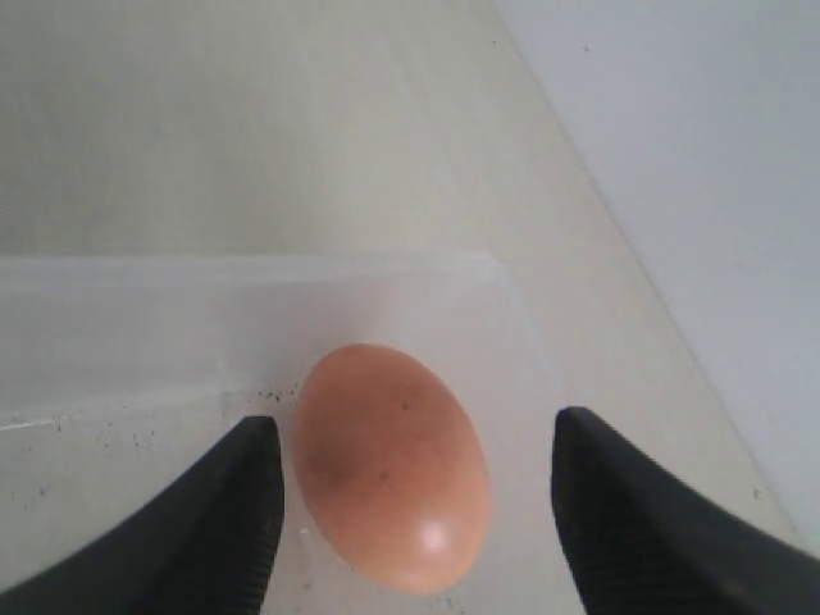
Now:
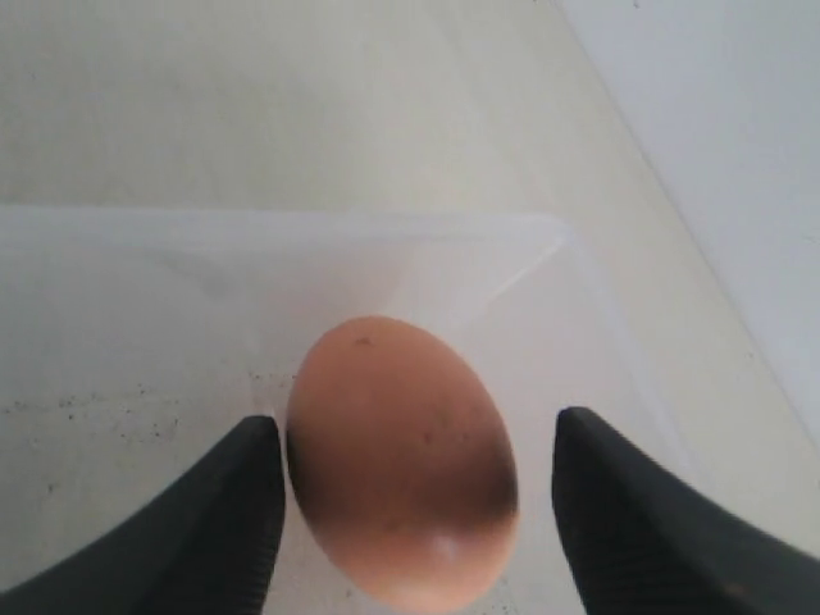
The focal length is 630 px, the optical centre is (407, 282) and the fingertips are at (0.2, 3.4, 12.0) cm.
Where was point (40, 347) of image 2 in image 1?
[34, 368]
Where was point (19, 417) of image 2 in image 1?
[14, 429]
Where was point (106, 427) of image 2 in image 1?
[91, 438]
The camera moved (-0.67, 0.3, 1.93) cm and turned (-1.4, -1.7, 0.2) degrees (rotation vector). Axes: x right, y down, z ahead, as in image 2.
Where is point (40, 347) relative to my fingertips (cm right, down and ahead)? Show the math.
Match in image 1: (34, 368)
Lens distortion: small
With the camera's turn undone = (34, 368) rotated by (1.4, 1.7, -0.2) degrees = (60, 352)
Parallax in x = 60 - 40 = 20 px
Pixels from centre = 60 - 407 = -347 px
Depth = (focal length · move right - pixels from centre · move ahead) / parallax = (630 · (-0.67) - (-347) · 1.93) / 20 = (-422.1 - (-669.71)) / 20 = 247.61 / 20 = 12.4 cm
Right of the camera = (x - centre x) · depth / focal length = (40 - 407) · 12.4 / 630 = -7.2 cm
Down from the camera = (y - centre y) · depth / focal length = (347 - 282) · 12.4 / 630 = 1.3 cm
From the fingertips = (right, down, depth) - fingertips = (-7.2, 1.3, 12.4) - (0.2, 3.4, 12.0) = (-7.4, -2.1, 0.4) cm
Between the fingers? no
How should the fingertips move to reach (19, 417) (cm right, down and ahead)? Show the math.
Match in image 1: (14, 429)
Lens distortion: small
With the camera's turn undone = (14, 429) rotated by (1.4, 1.7, -0.2) degrees = (42, 412)
Parallax in x = 42 - 19 = 23 px
Pixels from centre = 42 - 407 = -365 px
Depth = (focal length · move right - pixels from centre · move ahead) / parallax = (630 · (-0.67) - (-365) · 1.93) / 23 = (-422.1 - (-704.45)) / 23 = 282.35 / 23 = 12.3 cm
Right of the camera = (x - centre x) · depth / focal length = (19 - 407) · 12.3 / 630 = -7.6 cm
Down from the camera = (y - centre y) · depth / focal length = (417 - 282) · 12.3 / 630 = 2.6 cm
From the fingertips = (right, down, depth) - fingertips = (-7.6, 2.6, 12.3) - (0.2, 3.4, 12.0) = (-7.8, -0.8, 0.3) cm
Between the fingers? no
